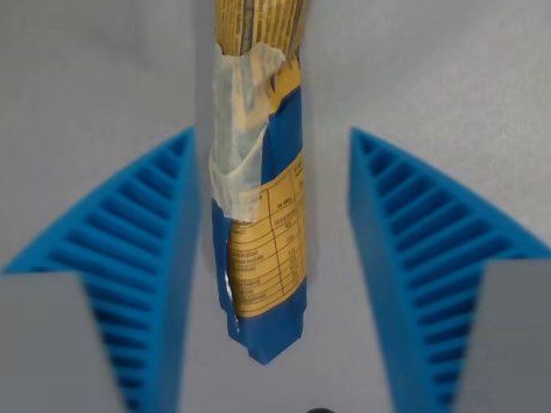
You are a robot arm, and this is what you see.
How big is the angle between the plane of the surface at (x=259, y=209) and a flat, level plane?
35 degrees.
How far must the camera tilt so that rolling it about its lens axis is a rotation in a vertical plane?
63 degrees.
